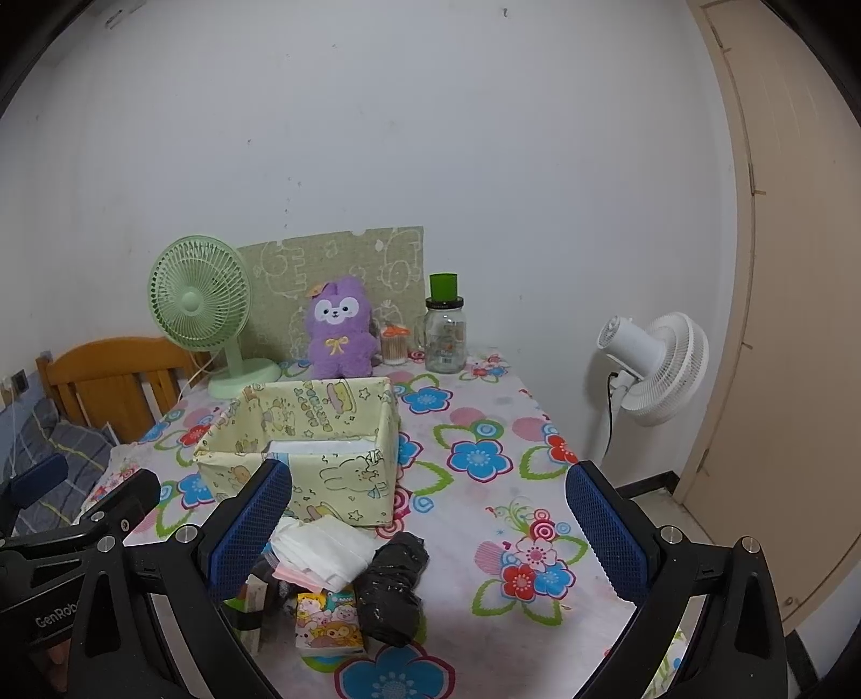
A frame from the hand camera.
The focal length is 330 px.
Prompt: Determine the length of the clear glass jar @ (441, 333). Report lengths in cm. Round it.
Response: Around 14 cm long.

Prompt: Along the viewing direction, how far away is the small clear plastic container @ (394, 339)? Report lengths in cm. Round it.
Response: I'd estimate 67 cm.

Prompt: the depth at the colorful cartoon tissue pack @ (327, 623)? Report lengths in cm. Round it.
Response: Depth: 18 cm.

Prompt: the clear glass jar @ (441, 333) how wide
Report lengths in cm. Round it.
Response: Maybe 9 cm.

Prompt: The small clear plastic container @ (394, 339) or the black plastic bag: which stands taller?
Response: It's the small clear plastic container.

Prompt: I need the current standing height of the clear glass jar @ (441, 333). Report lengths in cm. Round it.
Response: It stands 13 cm high.

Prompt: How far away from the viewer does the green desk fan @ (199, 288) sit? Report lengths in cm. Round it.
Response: The camera is 45 cm from the green desk fan @ (199, 288).

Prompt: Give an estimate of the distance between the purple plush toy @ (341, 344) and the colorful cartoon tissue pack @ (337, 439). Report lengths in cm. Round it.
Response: I'd say 24 cm.

